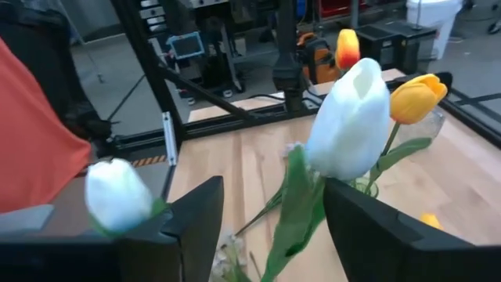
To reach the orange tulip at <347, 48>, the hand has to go right.
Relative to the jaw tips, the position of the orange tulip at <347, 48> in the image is higher.
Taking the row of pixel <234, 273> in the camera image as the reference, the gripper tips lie above it.
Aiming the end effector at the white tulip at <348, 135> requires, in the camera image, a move up.
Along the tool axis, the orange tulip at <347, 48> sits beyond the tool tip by 21.6 cm.
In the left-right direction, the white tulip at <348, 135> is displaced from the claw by 2.8 cm to the right.
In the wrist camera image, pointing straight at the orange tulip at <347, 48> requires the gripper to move up.
